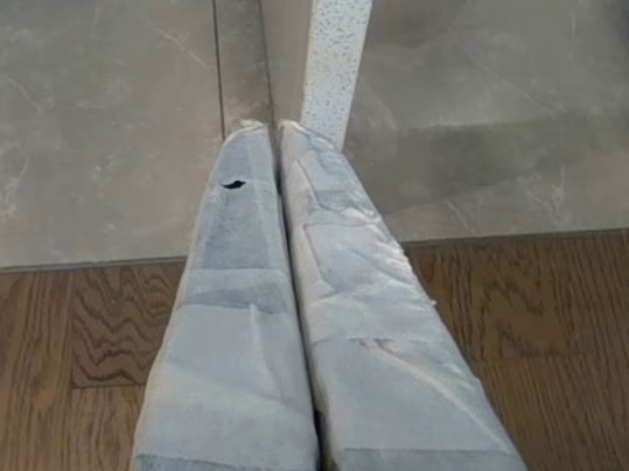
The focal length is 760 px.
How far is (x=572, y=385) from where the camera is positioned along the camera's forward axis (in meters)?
0.792

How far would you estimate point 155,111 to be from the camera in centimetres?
88.3

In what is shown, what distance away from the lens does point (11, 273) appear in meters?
0.774

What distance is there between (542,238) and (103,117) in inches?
20.19

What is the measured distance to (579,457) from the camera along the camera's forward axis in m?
0.763

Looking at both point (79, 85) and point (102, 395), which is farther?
point (79, 85)

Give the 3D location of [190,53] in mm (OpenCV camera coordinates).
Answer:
(-156, -228, 925)

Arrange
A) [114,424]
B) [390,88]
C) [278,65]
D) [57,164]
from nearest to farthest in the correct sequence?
[114,424], [278,65], [57,164], [390,88]

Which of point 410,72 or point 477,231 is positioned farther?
point 410,72

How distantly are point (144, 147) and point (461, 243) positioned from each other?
1.211ft

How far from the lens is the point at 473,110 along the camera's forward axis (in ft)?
3.029

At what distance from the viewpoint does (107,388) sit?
2.406 feet

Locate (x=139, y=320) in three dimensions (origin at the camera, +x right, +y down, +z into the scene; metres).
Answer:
(-0.181, 0.087, 0.767)

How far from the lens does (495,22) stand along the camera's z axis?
988 mm

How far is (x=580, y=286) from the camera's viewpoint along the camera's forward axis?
0.838 m

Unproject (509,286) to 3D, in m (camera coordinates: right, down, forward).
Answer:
(0.198, 0.052, 0.831)

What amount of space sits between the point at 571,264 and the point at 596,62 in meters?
0.282

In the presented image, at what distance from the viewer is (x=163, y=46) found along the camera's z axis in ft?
3.043

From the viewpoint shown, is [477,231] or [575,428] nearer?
[575,428]

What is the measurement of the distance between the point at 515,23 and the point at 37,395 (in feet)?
2.383

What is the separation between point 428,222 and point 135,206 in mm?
322

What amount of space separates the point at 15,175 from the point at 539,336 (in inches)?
23.17

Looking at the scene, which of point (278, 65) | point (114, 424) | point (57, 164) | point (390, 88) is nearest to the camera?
point (114, 424)
